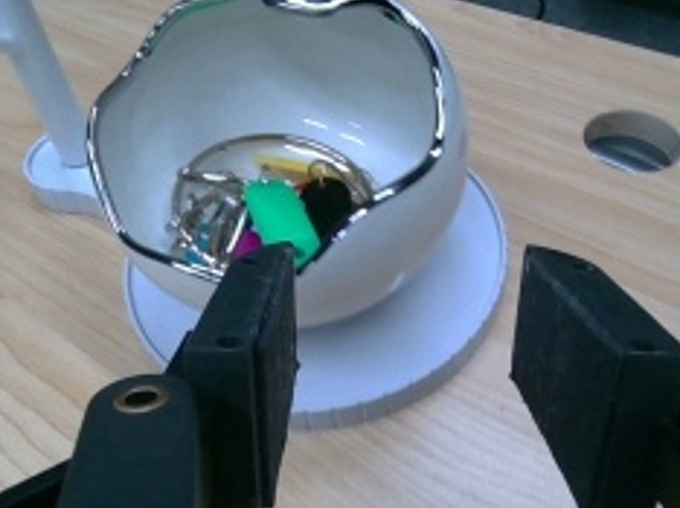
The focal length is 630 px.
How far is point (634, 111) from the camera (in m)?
0.34
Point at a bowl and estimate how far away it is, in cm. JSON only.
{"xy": [277, 132], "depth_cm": 28.7}
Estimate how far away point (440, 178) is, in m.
0.20
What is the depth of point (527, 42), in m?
0.39
